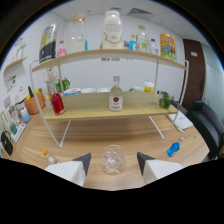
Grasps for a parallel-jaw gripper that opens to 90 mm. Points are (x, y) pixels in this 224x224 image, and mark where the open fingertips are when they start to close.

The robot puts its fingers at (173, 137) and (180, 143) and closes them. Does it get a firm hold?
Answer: No

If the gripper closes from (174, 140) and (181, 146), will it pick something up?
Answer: Yes

